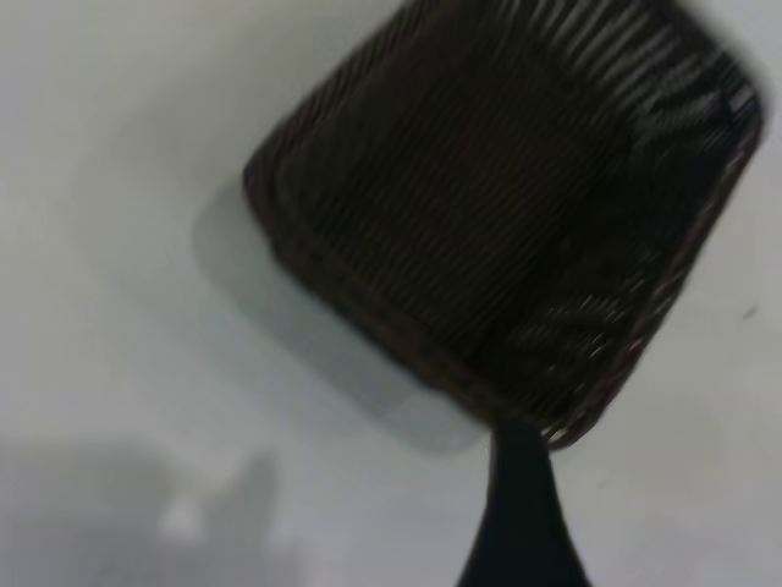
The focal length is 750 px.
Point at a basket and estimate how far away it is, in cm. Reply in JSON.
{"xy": [489, 207], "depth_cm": 45.5}
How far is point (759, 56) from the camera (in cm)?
59.0
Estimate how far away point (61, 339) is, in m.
0.36
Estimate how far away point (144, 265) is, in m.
0.38
